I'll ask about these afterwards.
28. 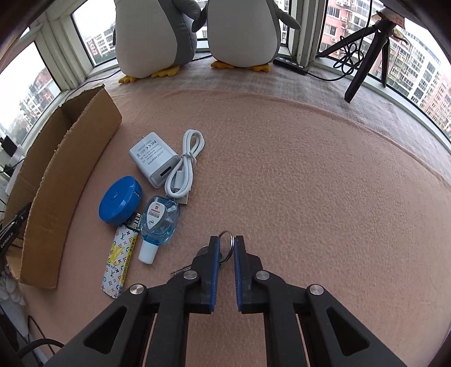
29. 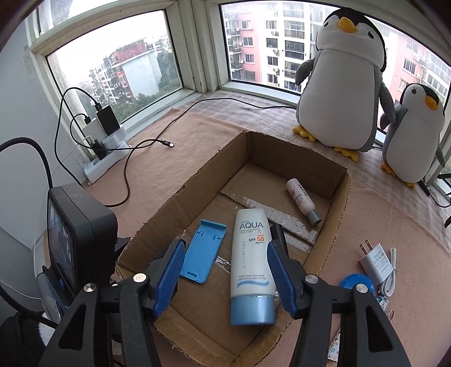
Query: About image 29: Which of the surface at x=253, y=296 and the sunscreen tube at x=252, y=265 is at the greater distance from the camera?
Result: The sunscreen tube at x=252, y=265 is the more distant one.
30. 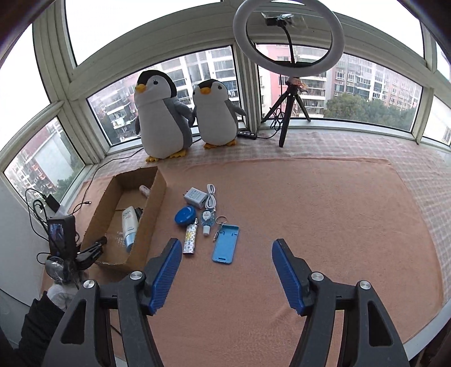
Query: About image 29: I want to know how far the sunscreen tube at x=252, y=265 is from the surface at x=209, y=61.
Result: I get 56.0 centimeters.
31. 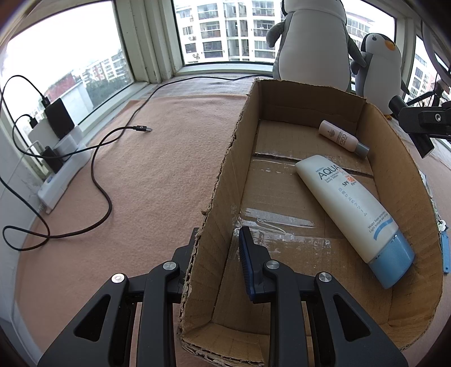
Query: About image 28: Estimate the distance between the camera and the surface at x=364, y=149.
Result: Roughly 16.3 centimeters from the viewpoint.
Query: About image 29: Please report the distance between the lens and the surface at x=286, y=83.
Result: Its depth is about 43.5 centimeters.
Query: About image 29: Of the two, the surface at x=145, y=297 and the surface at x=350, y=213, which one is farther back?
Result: I'd go with the surface at x=350, y=213.
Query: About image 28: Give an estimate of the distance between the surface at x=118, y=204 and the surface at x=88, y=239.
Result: Roughly 6.8 centimeters in a straight line.
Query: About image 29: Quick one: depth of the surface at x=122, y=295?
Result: Looks like 5.7 centimeters.
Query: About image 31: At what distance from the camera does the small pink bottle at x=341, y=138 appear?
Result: Approximately 16.8 centimeters.
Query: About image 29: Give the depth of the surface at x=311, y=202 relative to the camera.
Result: It's about 21.2 centimeters away.
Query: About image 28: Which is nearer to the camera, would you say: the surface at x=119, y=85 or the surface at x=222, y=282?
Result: Should be the surface at x=222, y=282.
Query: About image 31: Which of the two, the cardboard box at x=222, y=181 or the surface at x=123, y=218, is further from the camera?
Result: The farther one is the surface at x=123, y=218.
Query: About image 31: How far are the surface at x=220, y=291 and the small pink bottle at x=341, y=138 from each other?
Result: It's about 20.6 centimeters.
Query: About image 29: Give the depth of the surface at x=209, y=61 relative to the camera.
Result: 46.8 centimeters from the camera.
